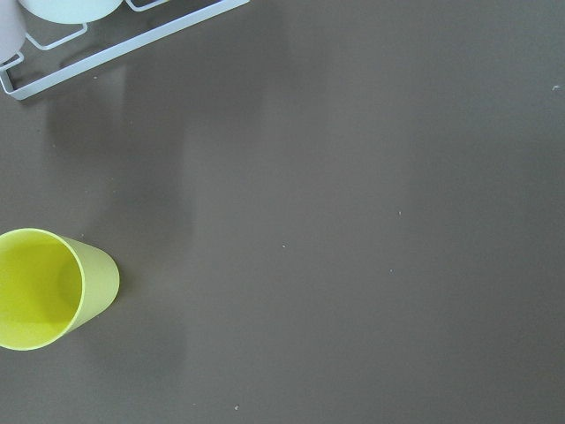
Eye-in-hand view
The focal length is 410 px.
### depth of the yellow cup located at <41, 287>
Close to 31.0 centimetres.

### For the log: distance between the spot at <142, 21> and the yellow cup located at <41, 287>?
Around 23.5 centimetres, point to point.

### quick q: the spot at <143, 369> under 80 centimetres from the cam?
yes

### Tell me the distance from the viewpoint to the spot at <159, 220>.
About 33.9 centimetres from the camera.

### Please report the distance between the lens and the spot at <64, 102>.
Maybe 35.0 centimetres.

### Distance from the spot at <544, 405> to the spot at <495, 190>?
It comes to 17.5 centimetres.

